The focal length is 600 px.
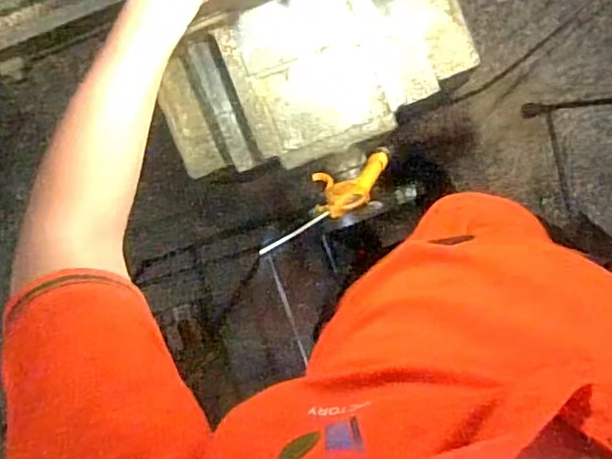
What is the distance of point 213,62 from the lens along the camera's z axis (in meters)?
0.752

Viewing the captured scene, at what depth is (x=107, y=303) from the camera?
335 millimetres

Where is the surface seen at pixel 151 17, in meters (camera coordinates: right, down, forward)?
(-0.115, -0.158, 0.442)

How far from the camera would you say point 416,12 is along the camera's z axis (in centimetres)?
76.7

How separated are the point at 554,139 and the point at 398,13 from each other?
2.451 feet

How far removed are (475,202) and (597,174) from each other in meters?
0.942

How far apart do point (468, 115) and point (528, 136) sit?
0.148 metres

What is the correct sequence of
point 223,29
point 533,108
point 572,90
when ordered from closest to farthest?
1. point 223,29
2. point 533,108
3. point 572,90

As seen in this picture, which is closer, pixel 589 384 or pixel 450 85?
pixel 589 384

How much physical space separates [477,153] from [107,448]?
1272 mm

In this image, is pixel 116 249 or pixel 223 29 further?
pixel 223 29

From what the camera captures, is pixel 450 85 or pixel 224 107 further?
pixel 450 85

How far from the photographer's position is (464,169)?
141.6 centimetres

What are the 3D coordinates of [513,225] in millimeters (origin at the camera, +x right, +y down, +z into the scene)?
(208, -4, 590)

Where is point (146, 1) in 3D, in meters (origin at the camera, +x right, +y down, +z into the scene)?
(-0.118, -0.169, 0.439)

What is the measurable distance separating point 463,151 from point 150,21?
1088 mm

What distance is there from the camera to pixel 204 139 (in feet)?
2.626

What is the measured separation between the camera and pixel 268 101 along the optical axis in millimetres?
733

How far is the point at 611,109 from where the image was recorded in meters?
1.359

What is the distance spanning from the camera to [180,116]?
2.631 ft

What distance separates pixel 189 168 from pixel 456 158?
2.647ft

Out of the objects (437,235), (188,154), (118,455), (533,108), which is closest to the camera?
(118,455)

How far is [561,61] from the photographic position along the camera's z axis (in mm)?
1463
